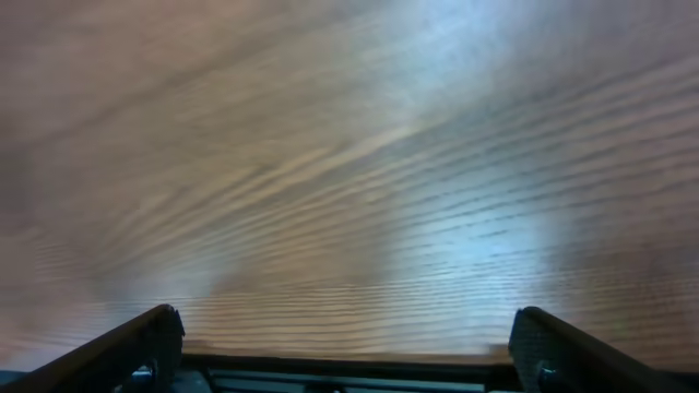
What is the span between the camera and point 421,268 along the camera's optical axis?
10.81 inches

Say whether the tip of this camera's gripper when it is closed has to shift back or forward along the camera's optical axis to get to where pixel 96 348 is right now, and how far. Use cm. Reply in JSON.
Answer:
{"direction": "back", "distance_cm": 2.8}

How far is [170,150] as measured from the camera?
1.060 feet

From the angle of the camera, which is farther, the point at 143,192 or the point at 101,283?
the point at 101,283

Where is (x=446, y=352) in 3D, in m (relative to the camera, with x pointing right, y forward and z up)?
(0.083, 0.295, -0.131)

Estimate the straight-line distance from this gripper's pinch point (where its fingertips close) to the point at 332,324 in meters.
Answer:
0.252

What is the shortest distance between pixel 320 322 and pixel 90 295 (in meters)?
0.350

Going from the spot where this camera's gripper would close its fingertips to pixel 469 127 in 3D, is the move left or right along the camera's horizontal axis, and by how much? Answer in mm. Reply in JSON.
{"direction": "right", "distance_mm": 78}

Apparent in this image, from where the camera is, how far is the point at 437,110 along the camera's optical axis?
228 mm

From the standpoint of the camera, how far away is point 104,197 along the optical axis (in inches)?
15.13

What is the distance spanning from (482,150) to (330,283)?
17.0 centimetres

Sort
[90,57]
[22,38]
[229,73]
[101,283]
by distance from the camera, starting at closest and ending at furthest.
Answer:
1. [229,73]
2. [90,57]
3. [22,38]
4. [101,283]

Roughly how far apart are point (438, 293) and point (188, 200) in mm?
243

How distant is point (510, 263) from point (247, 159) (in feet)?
0.715

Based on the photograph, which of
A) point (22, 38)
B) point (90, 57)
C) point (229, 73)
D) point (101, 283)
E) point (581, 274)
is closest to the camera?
point (581, 274)

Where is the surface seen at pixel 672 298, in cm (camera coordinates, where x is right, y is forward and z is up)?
(20.2, 21.8, -6.4)

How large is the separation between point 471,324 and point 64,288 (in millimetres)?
539

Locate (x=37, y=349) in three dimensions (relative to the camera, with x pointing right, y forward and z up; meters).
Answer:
(-0.534, 0.608, -0.268)

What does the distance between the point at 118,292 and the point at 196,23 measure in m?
0.355

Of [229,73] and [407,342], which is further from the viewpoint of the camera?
[407,342]

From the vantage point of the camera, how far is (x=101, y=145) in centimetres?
35.6

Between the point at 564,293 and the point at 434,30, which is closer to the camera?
the point at 434,30

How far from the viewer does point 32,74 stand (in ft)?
1.164

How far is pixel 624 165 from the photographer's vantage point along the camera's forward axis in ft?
0.662

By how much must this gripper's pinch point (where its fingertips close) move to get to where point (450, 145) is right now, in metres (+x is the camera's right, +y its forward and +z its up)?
(0.069, 0.138, 0.067)

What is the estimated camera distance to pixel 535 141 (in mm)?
214

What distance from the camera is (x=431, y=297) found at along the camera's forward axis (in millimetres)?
280
